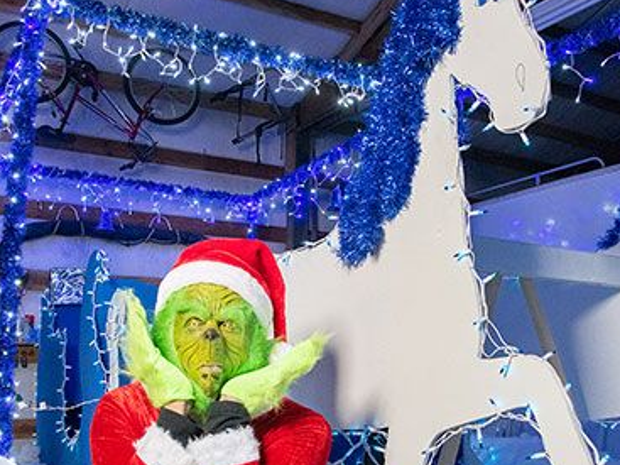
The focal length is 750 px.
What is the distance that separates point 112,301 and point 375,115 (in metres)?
1.40

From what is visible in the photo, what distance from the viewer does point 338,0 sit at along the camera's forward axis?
6.35 meters

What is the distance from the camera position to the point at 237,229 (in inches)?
284

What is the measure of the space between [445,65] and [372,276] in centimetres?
56

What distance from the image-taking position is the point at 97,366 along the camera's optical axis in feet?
9.79

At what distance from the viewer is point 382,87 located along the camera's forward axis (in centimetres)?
204

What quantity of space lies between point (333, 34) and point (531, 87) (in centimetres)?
526

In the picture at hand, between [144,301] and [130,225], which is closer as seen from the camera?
[144,301]

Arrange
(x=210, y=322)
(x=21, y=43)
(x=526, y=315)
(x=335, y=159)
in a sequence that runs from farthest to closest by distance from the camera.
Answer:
(x=335, y=159), (x=21, y=43), (x=526, y=315), (x=210, y=322)

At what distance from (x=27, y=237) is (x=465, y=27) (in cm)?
514

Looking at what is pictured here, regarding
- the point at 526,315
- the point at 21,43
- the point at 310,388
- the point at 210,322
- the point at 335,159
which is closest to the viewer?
the point at 210,322

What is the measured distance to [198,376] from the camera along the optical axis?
4.77 ft

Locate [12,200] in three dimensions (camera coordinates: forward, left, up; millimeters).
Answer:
(3371, 1281, 134)

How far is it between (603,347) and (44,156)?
17.5 feet

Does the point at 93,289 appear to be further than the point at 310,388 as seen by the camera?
Yes

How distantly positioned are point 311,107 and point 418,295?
5.62 metres

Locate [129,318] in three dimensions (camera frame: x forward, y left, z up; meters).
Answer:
(1.51, 0.36, -0.17)

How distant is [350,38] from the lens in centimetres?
667

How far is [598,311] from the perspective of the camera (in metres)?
2.32

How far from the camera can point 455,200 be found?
1.75 metres

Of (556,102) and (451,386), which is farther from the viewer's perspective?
(556,102)

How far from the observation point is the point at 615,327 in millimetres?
2244

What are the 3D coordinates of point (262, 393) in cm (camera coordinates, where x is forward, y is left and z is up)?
(141, 9, -30)
